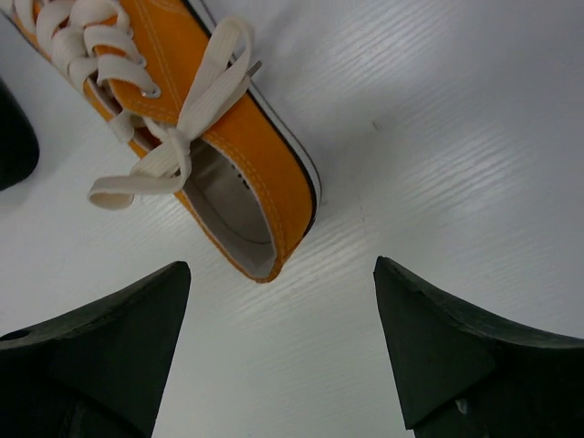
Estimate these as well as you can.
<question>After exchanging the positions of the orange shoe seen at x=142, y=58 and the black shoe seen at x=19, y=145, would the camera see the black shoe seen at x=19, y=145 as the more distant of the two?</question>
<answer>no</answer>
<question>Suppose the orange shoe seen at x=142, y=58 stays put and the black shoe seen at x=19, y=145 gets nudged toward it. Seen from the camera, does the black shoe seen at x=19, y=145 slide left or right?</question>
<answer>right</answer>
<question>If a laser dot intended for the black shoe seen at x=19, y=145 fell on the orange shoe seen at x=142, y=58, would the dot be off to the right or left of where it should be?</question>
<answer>right</answer>
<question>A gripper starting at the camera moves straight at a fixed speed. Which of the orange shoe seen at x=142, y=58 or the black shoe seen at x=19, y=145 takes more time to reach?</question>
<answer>the black shoe</answer>
